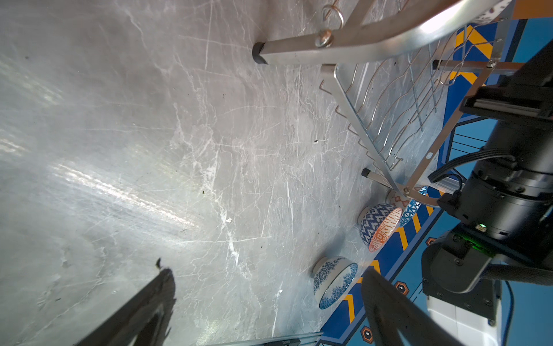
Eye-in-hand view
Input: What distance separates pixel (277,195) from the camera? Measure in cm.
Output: 27.1 cm
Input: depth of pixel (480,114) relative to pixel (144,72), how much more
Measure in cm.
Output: 4.2 cm
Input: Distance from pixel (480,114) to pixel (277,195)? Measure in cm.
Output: 22.1 cm
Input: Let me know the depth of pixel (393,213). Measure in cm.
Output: 47.0 cm
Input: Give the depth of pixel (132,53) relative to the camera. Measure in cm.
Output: 12.9 cm
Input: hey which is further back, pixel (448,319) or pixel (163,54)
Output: pixel (448,319)
